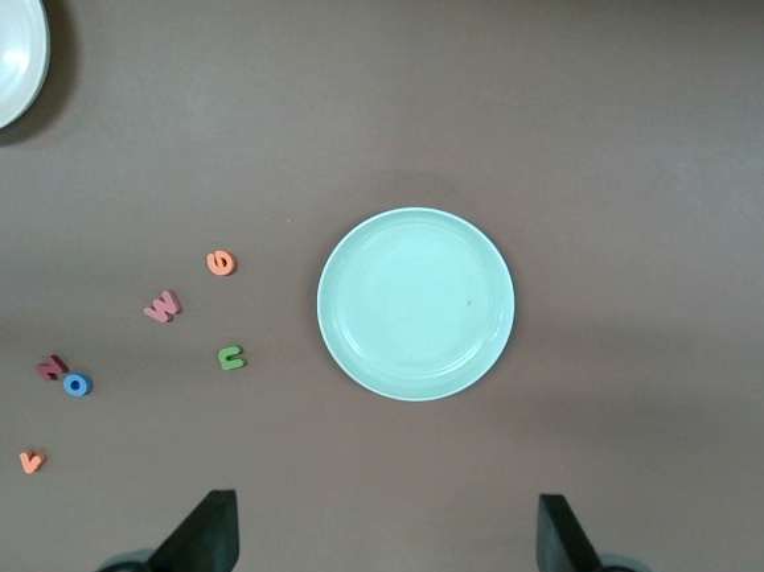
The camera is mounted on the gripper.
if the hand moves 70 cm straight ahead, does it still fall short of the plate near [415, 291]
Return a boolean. false
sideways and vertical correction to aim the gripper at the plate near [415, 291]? right 0.3 cm, up 4.5 cm
